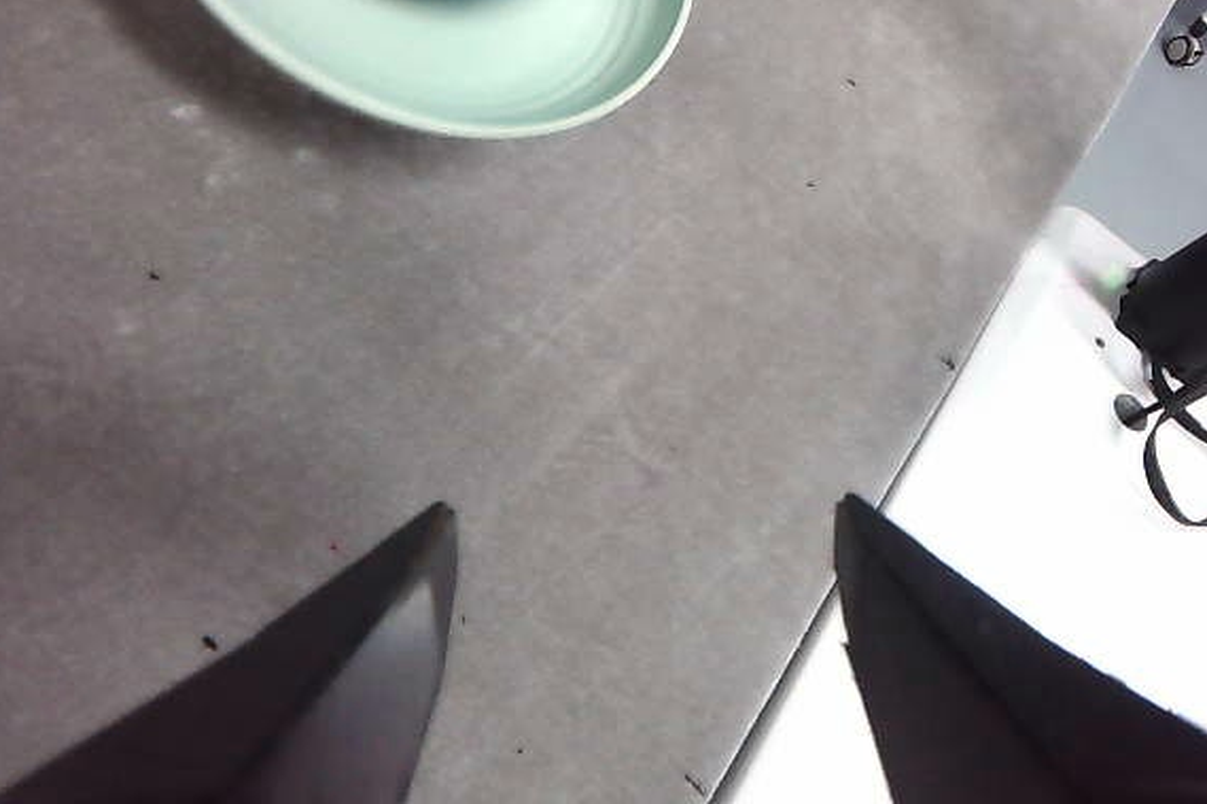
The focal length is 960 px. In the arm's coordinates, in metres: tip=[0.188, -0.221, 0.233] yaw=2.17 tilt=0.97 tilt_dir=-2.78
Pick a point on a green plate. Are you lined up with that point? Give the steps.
Green plate: pixel (546, 60)
Where the gripper would land, going straight down: (429, 758)
Gap right in the image ≈ 0.012 m
Gap up in the image ≈ 0.266 m
Image right, in the arm's axes = (cos(yaw), sin(yaw)) = (cos(2.17), sin(2.17)) = (-0.564, 0.826)
Image up, in the arm's axes = (-sin(yaw), cos(yaw)) = (-0.826, -0.564)
Move = gap right × image right + gap up × image up = 0.012 × (-0.564, 0.826) + 0.266 × (-0.826, -0.564) = (-0.226, -0.140) m
Goal = tip + move = (0.188, -0.221) + (-0.226, -0.140) = (-0.038, -0.361) m
Distance to move = √((-0.226)² + (-0.140)²) = 0.266 m
Lined up (within 0.02 m)? 0.266 ≥ 0.02, so no
